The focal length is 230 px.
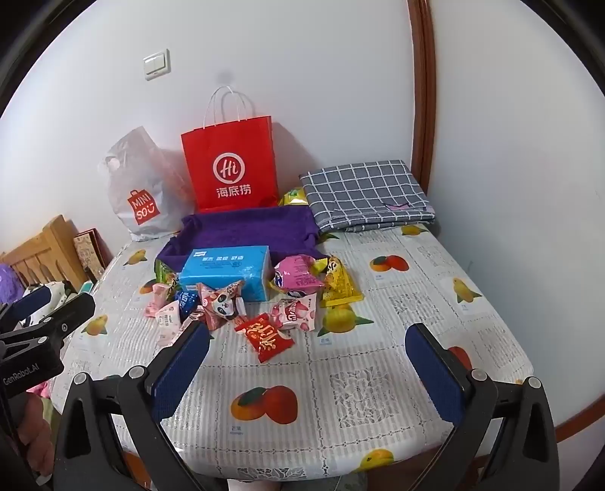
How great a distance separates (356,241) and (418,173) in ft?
1.302

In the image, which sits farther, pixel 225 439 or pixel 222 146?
pixel 222 146

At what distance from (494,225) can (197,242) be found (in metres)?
0.742

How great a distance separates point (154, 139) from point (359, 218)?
655 millimetres

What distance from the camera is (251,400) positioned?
0.243m

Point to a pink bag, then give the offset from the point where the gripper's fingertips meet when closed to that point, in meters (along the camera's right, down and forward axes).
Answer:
(297, 278), offset (-0.017, -0.005, 0.222)

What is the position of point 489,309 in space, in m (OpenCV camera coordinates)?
(0.333, 0.095, 0.322)

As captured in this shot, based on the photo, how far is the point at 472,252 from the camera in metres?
0.524

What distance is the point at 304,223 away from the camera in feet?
1.785

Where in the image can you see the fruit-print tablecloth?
(340,378)

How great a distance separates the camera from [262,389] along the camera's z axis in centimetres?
25.7

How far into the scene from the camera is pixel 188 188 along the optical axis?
59.8cm

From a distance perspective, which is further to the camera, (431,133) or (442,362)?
(431,133)

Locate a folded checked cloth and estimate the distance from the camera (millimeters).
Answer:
[369,193], 614 millimeters

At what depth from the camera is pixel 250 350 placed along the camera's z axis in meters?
0.303

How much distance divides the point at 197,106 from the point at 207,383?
2.216ft

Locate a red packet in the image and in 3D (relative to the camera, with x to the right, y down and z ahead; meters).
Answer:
[267,336], at (-0.055, 0.107, 0.298)

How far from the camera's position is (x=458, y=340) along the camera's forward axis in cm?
28.0

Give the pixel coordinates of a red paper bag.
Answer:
[231,166]

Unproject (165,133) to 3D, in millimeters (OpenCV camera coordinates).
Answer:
(-428, -374, 534)

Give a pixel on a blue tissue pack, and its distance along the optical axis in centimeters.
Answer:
(227, 270), 36.1 centimeters

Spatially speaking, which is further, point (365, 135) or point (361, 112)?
point (365, 135)

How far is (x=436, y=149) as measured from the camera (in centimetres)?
59.4
